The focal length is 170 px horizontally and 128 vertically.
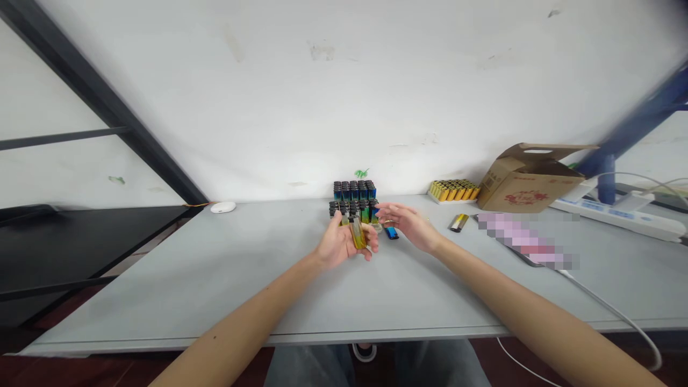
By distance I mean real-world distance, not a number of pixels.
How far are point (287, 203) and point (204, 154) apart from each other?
0.902 ft

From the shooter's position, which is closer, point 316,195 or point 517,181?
point 517,181

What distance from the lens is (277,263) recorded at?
32.2cm

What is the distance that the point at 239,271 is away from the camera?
0.986 ft

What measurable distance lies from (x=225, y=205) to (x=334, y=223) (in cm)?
41.1

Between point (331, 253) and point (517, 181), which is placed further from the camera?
point (517, 181)

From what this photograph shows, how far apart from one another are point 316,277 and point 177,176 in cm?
52.6

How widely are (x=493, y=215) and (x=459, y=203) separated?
5.05 inches

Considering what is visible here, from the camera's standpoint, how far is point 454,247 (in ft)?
0.87

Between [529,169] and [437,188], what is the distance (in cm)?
21.5

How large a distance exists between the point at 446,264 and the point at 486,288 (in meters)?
0.06

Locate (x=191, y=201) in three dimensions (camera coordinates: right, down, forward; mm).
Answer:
(-485, 29, 532)

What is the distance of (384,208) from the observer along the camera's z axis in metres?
0.34

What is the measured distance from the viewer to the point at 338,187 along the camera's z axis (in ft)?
1.55

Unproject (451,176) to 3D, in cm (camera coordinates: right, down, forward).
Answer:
(31.7, -6.9, 52.2)

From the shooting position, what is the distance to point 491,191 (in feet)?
1.45

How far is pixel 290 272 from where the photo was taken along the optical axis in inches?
9.61

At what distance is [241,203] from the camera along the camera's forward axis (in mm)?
554

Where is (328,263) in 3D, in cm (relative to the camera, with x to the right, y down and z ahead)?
(-3.0, 14.2, 26.3)

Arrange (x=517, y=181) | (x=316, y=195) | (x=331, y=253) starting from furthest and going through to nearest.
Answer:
(x=316, y=195), (x=517, y=181), (x=331, y=253)

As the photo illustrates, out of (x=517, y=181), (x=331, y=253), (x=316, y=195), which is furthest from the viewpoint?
(x=316, y=195)

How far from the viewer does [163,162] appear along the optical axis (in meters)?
0.44
